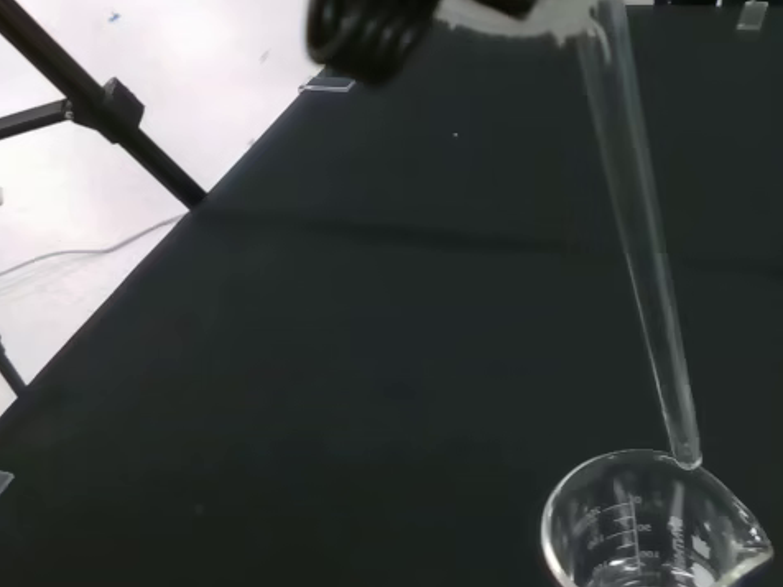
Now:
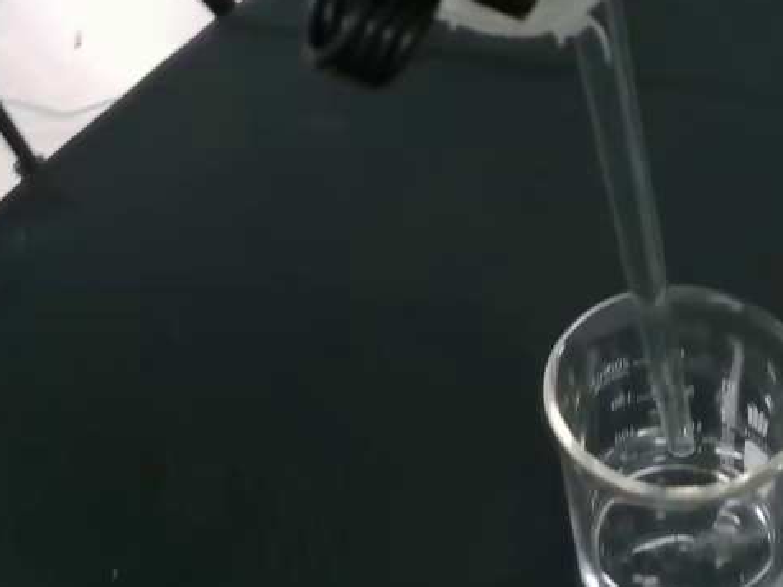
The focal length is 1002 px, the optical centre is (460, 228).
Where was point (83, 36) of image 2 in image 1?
[4, 194]
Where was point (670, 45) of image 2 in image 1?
[591, 214]
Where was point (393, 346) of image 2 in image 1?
[393, 503]
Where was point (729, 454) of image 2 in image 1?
[682, 574]
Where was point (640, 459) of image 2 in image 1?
[614, 585]
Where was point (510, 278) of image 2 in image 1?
[484, 434]
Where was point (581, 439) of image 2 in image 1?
[571, 574]
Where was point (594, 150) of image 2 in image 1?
[540, 313]
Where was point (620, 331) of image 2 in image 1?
[593, 484]
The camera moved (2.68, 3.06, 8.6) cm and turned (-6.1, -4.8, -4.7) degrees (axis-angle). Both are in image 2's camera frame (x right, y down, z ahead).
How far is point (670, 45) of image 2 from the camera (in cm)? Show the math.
Same point in image 1: (591, 214)
Lens distortion: small
Corrected for the turn = (591, 214) rotated by (6.1, 4.8, 4.7) degrees = (684, 120)
Disparity in y = 120 − 45 = 75 px
Pixels from centre = 120 − 228 = -108 px
Depth = (focal length × move down − pixels from centre × move ahead) / disparity = (1002 × 3.06 − (-108) × 8.6) / 75 = (3066.12 − (-928.8)) / 75 = 3994.92 / 75 = 53.3 cm
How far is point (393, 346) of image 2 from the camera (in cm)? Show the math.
Same point in image 1: (393, 503)
Lens distortion: small
Corrected for the turn = (393, 503) rotated by (6.1, 4.8, 4.7) degrees = (460, 388)
Disparity in x = 460 − 393 = 67 px
Pixels from centre = 460 − 460 = 0 px
Depth = (focal length × move right − pixels from centre × move ahead) / disparity = (1002 × 2.68 − 0 × 8.6) / 67 = (2685.36 − 0) / 67 = 2685.36 / 67 = 40.1 cm
